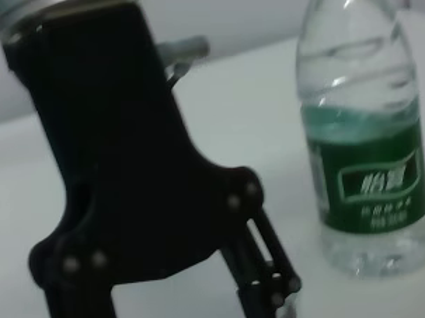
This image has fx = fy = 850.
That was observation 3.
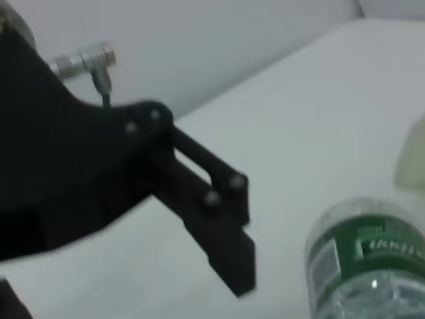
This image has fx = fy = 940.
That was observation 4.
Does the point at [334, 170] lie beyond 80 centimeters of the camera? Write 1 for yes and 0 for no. 0
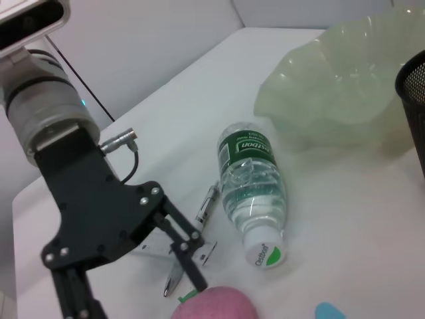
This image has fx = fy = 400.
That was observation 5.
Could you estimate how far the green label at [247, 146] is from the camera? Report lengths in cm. 40.0 centimeters
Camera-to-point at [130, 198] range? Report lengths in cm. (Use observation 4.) 33.1 centimeters
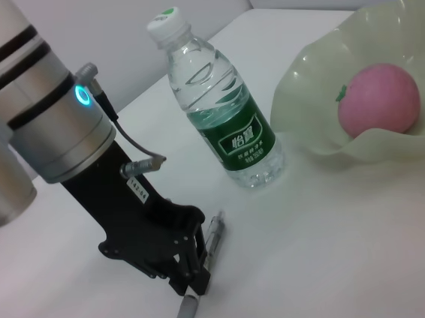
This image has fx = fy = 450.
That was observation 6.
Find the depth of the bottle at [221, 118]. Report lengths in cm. 38.8 centimeters
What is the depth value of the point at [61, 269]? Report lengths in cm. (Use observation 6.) 51.4 centimeters
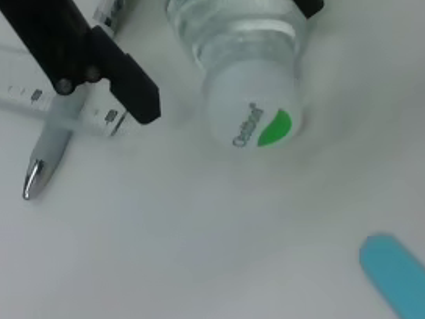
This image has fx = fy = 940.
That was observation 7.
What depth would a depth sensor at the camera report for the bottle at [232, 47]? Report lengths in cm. 32.7 centimeters
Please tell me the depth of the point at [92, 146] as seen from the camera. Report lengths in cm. 39.1 centimeters
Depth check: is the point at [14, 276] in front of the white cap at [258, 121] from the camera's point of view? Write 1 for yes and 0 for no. 0
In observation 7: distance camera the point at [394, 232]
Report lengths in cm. 31.1 centimeters
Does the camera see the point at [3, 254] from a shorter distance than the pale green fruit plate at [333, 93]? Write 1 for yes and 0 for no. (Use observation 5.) 0
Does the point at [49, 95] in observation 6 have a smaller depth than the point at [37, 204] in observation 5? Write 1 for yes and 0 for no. 1
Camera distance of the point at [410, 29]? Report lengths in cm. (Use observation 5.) 44.9 centimeters
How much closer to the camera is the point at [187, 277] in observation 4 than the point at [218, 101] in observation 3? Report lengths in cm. 15.7 centimeters
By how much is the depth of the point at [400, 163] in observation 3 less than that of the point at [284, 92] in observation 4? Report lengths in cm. 41.6 centimeters
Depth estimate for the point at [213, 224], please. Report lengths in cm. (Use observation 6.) 42.0 centimeters
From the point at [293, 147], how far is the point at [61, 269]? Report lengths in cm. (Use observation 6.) 29.1 centimeters
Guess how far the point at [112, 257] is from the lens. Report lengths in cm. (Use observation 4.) 66.3 centimeters
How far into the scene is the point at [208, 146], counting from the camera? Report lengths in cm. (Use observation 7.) 36.4 centimeters
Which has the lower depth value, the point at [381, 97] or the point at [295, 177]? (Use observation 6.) The point at [381, 97]
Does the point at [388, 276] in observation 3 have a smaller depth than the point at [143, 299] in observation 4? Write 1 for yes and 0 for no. 1
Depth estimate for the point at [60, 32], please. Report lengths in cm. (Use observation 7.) 25.9 centimeters
